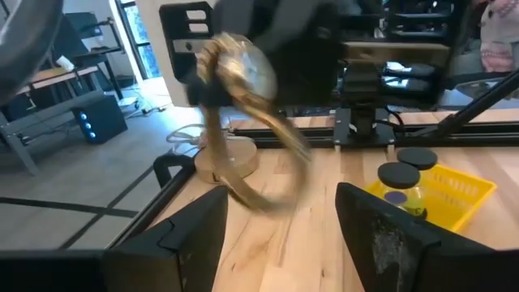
how far forward must the claw go to be level with the yellow basket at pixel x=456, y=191
Round it. Tell me briefly.

Around 9 inches forward.

Must the jaws be moved left so they line up with the yellow basket?

No.

